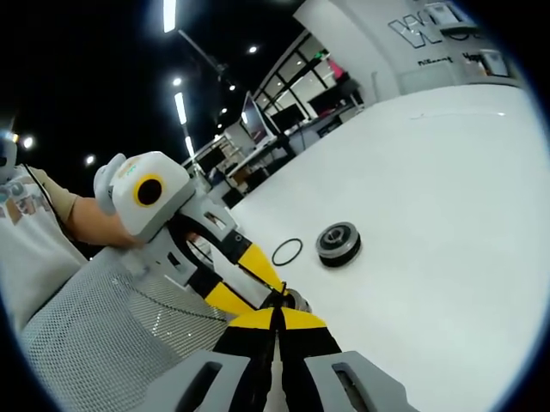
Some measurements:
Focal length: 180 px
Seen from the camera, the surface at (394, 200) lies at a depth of 6.8 inches.
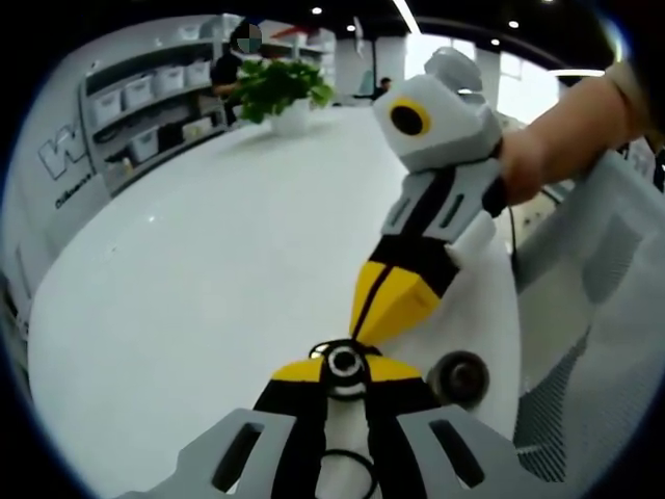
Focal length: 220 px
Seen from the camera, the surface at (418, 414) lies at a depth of 2.2 inches.
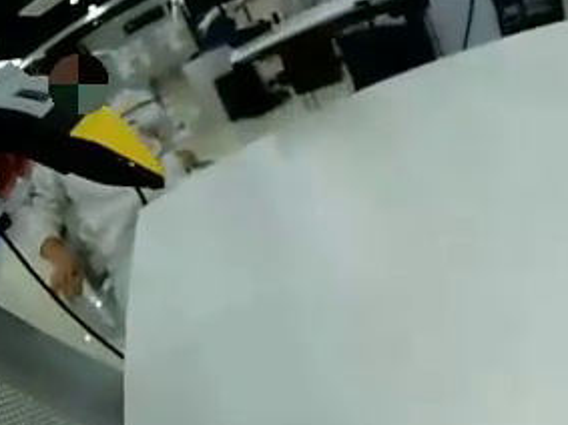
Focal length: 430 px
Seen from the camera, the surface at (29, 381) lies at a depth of 8.8 inches.
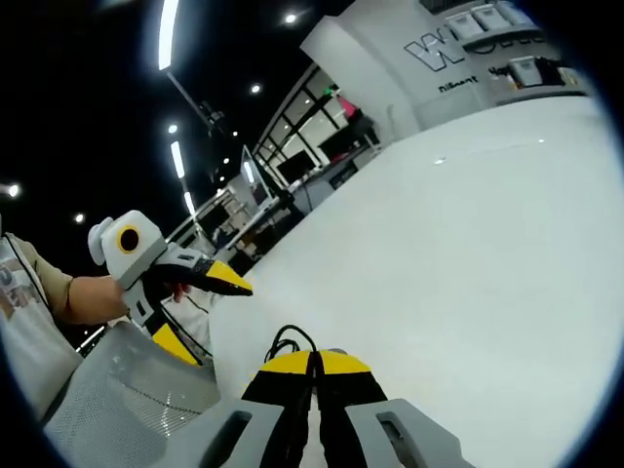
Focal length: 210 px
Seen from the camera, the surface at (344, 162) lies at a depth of 79.9 inches.
